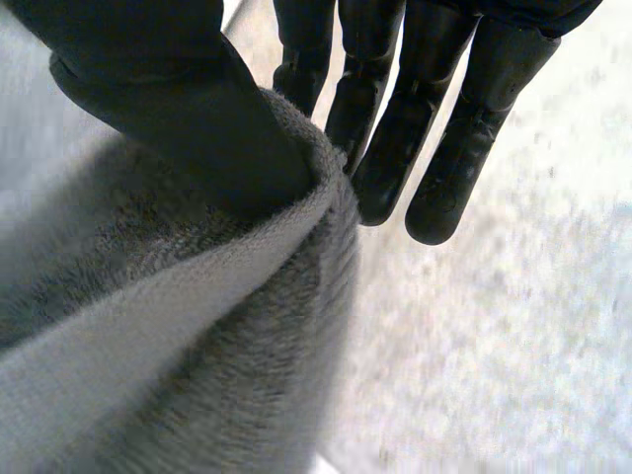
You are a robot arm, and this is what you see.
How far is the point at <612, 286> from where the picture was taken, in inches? About 20.4 inches.
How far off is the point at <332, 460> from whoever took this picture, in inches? About 24.9 inches.
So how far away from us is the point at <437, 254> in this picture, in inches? About 24.5 inches.
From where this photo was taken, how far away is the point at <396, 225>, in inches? About 25.9 inches.
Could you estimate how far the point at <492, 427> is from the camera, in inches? About 21.5 inches.
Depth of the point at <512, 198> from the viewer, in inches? About 23.2 inches.
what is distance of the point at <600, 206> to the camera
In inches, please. About 21.3 inches.
